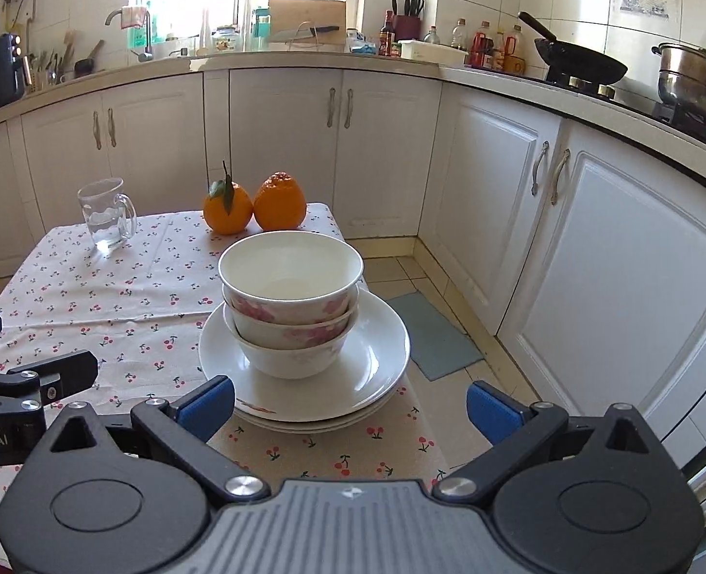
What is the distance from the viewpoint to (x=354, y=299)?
0.861 feet

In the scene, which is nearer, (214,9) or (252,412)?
(252,412)

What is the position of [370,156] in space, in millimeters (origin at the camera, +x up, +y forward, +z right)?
(479, 1271, 63)

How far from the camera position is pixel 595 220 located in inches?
25.05

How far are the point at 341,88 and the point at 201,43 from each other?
71.6 centimetres

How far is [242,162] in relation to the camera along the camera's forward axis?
116.7 cm

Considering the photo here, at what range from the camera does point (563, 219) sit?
73.4 centimetres

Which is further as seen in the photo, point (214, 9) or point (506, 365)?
point (214, 9)

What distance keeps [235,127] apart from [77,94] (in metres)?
0.594

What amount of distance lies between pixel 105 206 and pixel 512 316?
0.996 meters

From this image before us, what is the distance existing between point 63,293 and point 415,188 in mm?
1268

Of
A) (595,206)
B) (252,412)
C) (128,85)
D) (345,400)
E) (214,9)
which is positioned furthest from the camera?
(214,9)

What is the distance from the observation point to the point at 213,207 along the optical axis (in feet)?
1.616

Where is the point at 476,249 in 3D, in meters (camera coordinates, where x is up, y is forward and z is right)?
(0.120, 1.108, 0.395)

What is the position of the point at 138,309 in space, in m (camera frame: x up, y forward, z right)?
(-0.025, 0.372, -0.253)

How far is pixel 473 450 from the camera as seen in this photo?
0.837m

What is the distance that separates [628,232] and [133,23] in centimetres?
173.8

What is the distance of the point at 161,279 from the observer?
16.67 inches

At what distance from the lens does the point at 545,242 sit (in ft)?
2.628

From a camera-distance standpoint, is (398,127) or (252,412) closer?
(252,412)

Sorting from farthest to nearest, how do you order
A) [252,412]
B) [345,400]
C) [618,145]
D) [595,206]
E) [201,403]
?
[595,206] → [618,145] → [345,400] → [252,412] → [201,403]

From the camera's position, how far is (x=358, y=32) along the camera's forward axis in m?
1.339

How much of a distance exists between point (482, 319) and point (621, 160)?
67.0 centimetres
